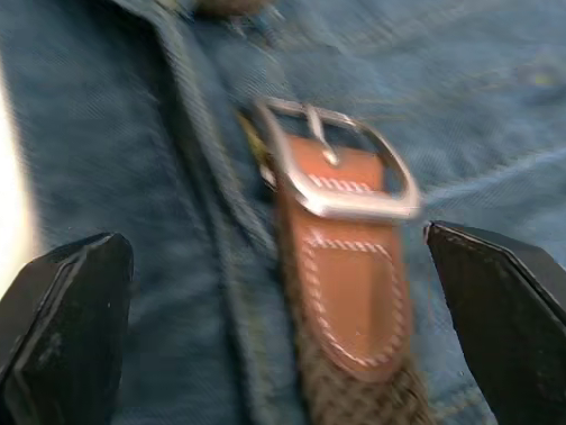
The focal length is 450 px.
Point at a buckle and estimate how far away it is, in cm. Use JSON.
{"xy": [352, 206], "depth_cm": 10.6}
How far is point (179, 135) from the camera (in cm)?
12.7
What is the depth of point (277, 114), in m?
0.132
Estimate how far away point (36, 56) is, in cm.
14.5
